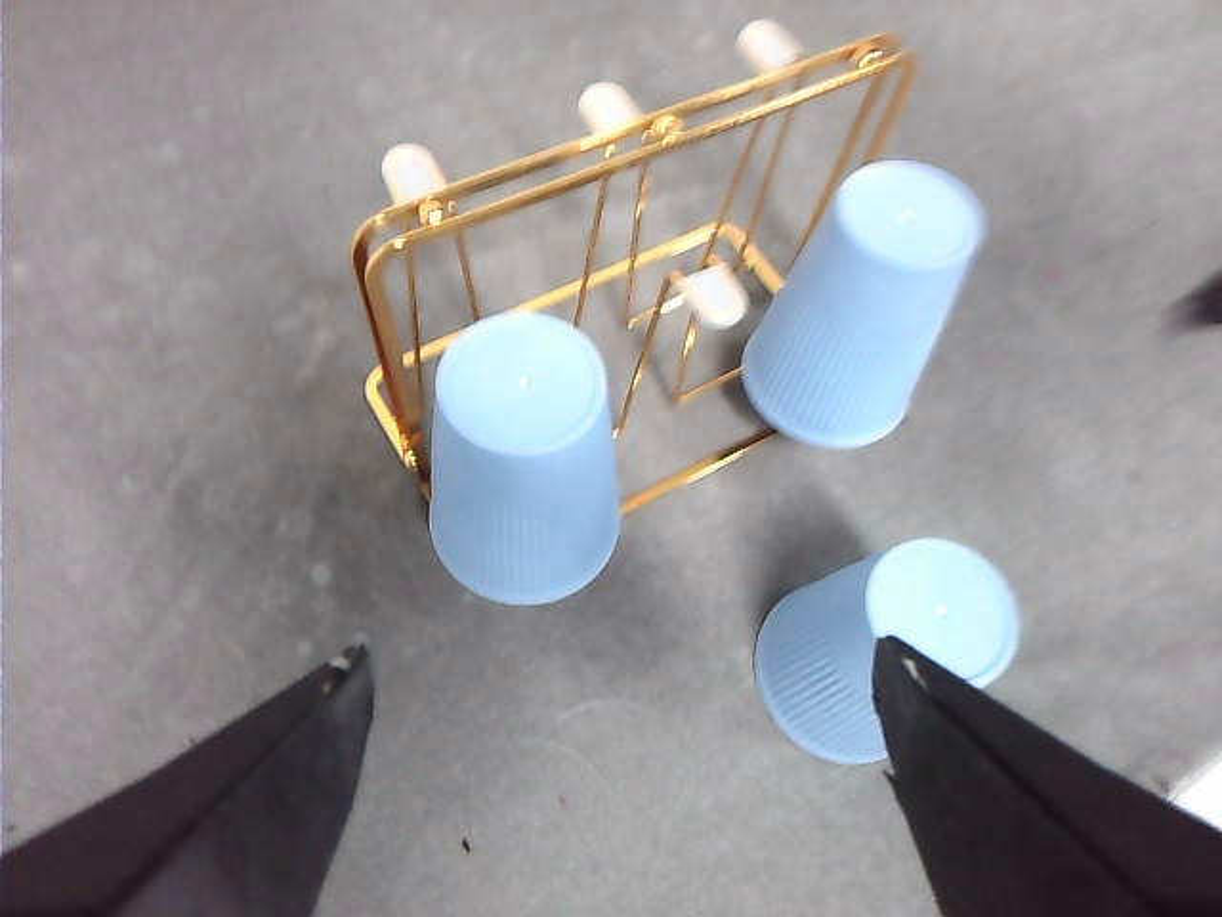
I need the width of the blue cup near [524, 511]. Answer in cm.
6
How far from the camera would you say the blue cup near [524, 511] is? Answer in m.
0.30
